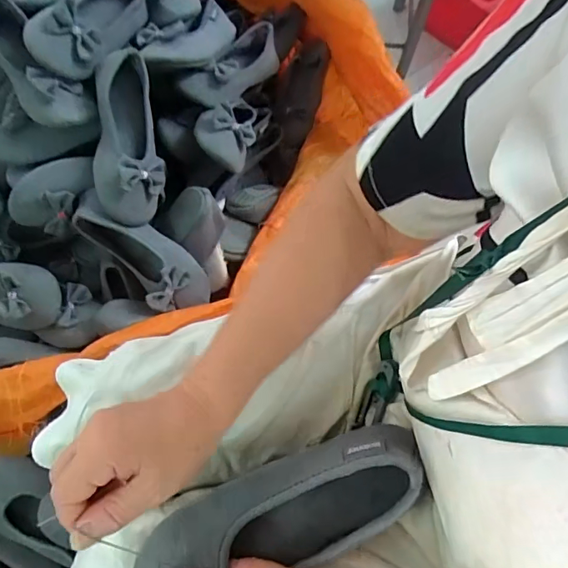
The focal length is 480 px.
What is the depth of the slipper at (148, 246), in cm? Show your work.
Opposite edges: (89, 192), (197, 305)
True size across the line of sight: about 22.9 cm
Apparent size = sqrt((197 - 89)^2 + (305 - 192)^2) = 156 px
Distance = focal length * true size / apparent size = 480 * 22.9 / 156 = 70.5 cm
